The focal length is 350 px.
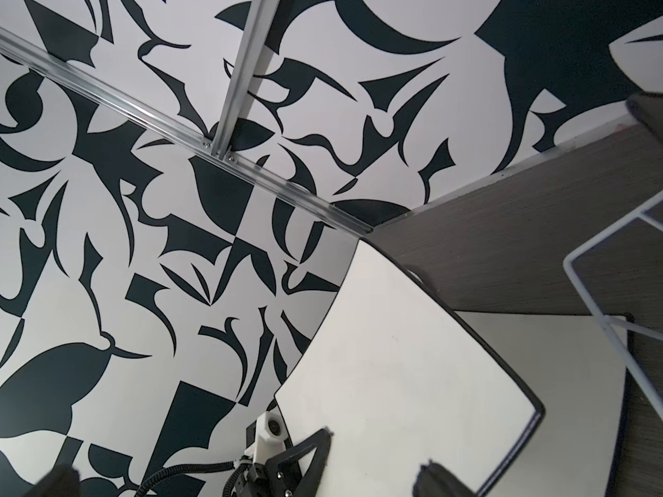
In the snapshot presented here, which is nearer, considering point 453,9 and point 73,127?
point 453,9

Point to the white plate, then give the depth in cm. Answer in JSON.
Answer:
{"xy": [395, 396], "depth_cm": 29.7}

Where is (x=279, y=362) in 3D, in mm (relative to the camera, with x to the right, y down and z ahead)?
(-124, 248, 793)

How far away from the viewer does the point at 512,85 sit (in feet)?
1.654

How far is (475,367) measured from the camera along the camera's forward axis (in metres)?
0.244

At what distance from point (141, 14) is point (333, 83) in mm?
307

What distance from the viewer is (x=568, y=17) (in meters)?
0.428

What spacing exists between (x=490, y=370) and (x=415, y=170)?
50.3 cm

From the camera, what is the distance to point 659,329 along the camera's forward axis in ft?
1.160

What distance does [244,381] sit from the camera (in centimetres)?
74.6

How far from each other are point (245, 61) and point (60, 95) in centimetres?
46.8

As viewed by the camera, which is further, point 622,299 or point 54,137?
point 54,137

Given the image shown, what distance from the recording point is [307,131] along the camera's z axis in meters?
0.673

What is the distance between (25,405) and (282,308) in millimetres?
552

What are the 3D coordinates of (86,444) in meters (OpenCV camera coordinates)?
(-0.472, 0.358, 0.574)

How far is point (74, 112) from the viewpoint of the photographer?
0.670 m

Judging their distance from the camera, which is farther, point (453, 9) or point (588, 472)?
point (453, 9)

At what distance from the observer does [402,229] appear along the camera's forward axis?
2.479 ft
